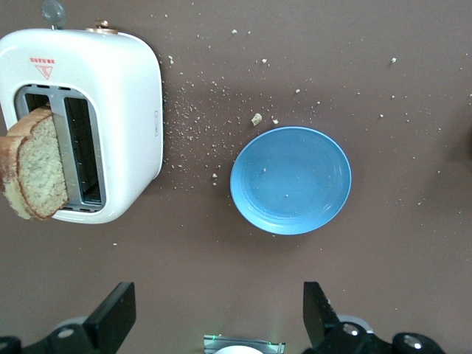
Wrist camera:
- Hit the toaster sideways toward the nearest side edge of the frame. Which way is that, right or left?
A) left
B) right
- A
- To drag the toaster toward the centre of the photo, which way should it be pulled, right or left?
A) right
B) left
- A
